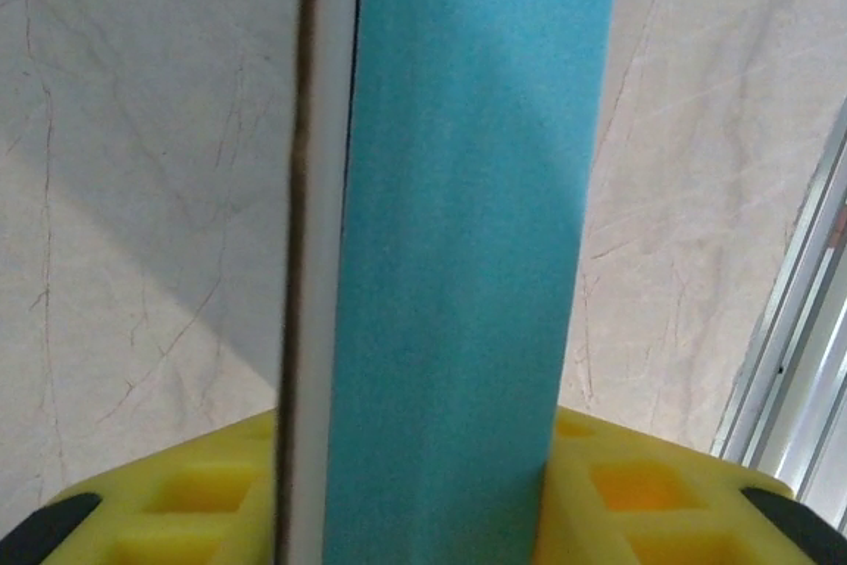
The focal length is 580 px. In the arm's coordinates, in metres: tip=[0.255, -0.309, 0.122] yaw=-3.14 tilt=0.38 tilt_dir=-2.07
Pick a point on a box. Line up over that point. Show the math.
Box: at (465, 228)
Spot straight below the gripper: (417, 432)
Offset right in the image ≈ -0.001 m
Offset up in the image ≈ 0.037 m
Image right, in the arm's axes = (cos(yaw), sin(yaw)) = (cos(-3.14), sin(-3.14)) = (-1.000, -0.002)
Image up, in the arm's axes = (-sin(yaw), cos(yaw)) = (0.002, -1.000)
Move = offset right · image right + offset up · image up = -0.001 · (-1.000, -0.002) + 0.037 · (0.002, -1.000) = (0.001, -0.037) m
New position = tip + move = (0.255, -0.309) + (0.001, -0.037) = (0.256, -0.346) m
Length of the move = √(0.001² + (-0.037)²) = 0.037 m
Already lined up (within 0.02 m)? 0.037 ≥ 0.02, so no
